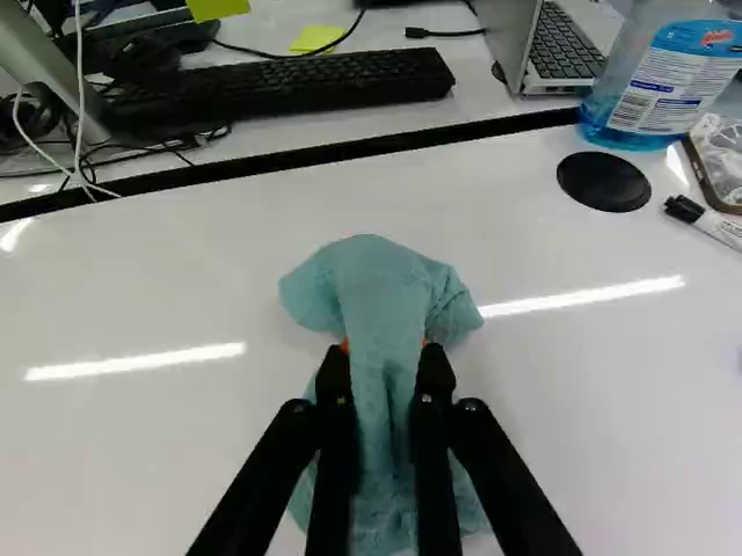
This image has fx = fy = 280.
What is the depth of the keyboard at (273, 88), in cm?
34.4
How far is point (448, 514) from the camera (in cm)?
8.4
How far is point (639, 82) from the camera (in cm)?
24.6
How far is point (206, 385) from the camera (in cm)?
20.3
